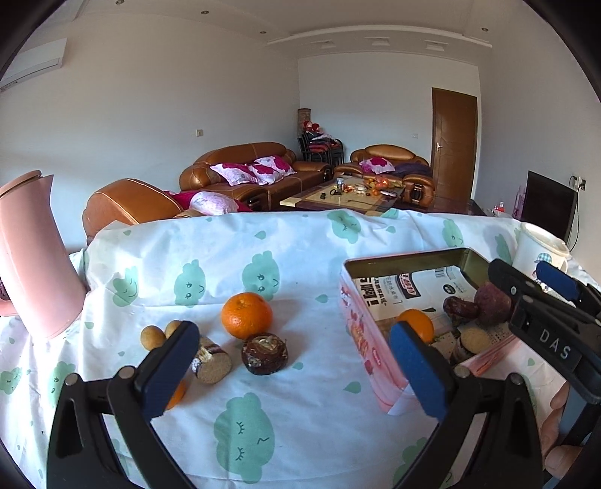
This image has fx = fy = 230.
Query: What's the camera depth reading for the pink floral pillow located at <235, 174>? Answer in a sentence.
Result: The camera is 2207 mm from the pink floral pillow located at <235, 174>.
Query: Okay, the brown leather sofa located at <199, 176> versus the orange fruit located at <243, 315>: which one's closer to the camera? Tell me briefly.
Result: Closer: the orange fruit
